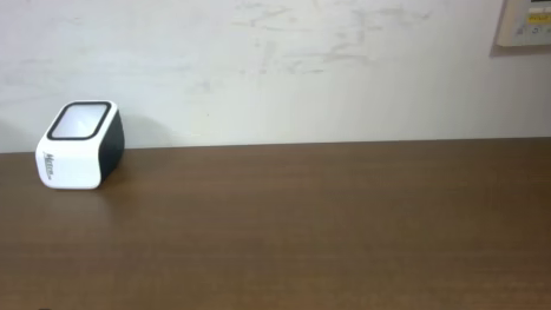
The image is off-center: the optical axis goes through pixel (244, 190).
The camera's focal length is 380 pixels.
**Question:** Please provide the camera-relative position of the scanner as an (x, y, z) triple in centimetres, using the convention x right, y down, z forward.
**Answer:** [-21.4, -5.9, 50.3]

